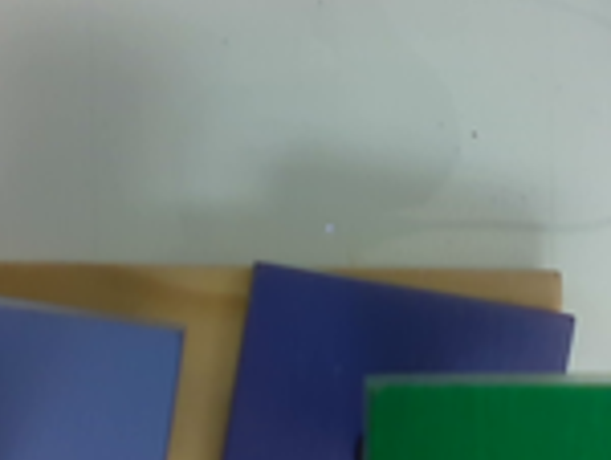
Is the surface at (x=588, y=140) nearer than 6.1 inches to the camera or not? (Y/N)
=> N
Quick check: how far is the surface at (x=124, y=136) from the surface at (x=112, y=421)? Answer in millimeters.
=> 109 millimeters
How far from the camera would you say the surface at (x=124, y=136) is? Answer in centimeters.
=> 33.2 centimeters
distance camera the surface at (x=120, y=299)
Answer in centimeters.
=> 31.4 centimeters
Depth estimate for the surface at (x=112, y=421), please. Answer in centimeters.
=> 24.3 centimeters
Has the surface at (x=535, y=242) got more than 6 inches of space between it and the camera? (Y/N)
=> Y
